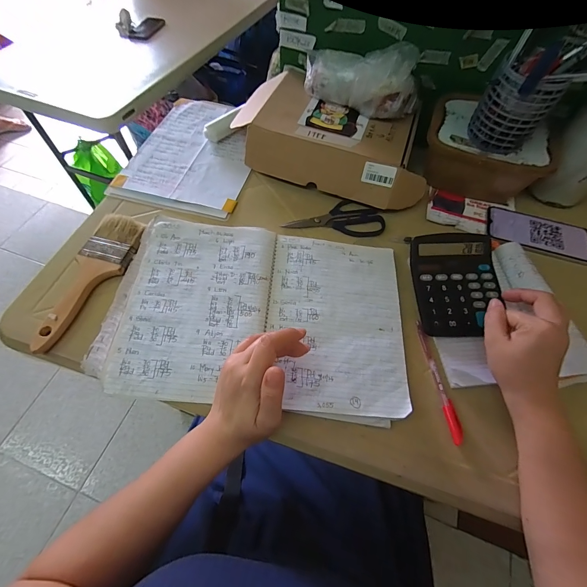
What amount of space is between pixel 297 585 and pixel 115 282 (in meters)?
0.405

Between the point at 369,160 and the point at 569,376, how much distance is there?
1.314 feet

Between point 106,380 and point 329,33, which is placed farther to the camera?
point 329,33

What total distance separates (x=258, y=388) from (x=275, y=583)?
0.153m

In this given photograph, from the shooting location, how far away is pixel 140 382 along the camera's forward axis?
0.364 metres

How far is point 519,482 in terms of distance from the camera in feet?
1.066

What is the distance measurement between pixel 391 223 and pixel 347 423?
32.4 centimetres

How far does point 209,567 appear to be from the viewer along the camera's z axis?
9.76 inches

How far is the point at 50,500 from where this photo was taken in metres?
0.867

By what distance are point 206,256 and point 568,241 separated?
56.2 centimetres

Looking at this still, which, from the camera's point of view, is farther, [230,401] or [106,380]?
[106,380]

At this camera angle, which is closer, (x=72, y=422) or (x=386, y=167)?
(x=386, y=167)

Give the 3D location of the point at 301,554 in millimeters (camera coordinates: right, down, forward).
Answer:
(9, 301, 358)

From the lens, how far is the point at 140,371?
370 mm

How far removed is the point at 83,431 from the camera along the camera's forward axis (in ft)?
3.169

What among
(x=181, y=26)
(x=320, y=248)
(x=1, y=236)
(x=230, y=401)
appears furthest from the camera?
(x=181, y=26)

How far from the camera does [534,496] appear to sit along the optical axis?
0.308 metres

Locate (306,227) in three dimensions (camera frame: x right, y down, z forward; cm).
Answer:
(2.2, -10.9, 50.9)

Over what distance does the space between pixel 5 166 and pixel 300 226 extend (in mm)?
2153

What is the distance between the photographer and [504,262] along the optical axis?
456 mm

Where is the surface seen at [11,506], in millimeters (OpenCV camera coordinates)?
(-772, 584, 849)

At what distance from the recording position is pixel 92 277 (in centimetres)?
42.3

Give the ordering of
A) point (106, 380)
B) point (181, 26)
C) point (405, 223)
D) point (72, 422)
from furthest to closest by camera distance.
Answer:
point (181, 26)
point (72, 422)
point (405, 223)
point (106, 380)
